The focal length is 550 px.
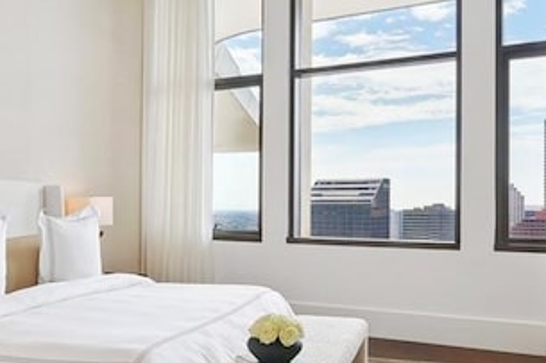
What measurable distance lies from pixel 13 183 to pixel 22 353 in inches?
76.6

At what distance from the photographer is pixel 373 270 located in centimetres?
444

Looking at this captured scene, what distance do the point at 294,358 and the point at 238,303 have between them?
28.9 inches

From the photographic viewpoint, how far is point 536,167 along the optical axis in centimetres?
407

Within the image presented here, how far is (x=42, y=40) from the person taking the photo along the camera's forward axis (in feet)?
12.9

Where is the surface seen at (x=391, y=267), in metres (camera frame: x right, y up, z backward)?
(0.94, -0.69, -4.38)

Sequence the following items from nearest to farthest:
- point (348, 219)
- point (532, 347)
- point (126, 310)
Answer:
1. point (126, 310)
2. point (532, 347)
3. point (348, 219)

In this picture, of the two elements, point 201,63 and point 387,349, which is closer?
point 387,349

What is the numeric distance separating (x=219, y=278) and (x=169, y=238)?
581 mm

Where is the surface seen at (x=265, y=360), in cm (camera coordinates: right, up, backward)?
(-3, -63, -190)

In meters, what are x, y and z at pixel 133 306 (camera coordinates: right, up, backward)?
(-0.66, -0.60, -2.55)

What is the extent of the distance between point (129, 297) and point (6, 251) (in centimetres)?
72

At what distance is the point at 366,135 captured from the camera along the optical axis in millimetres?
4726

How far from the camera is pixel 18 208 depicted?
3.50 metres

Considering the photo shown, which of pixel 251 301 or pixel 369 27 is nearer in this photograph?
pixel 251 301

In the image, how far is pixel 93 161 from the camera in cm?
450

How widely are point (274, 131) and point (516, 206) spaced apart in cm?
202

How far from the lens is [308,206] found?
4.84 meters

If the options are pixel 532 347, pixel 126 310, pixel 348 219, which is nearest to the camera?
pixel 126 310

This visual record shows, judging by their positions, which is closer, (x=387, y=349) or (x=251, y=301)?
(x=251, y=301)

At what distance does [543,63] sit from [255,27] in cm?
242

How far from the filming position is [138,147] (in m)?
5.15

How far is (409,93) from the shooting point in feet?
15.0
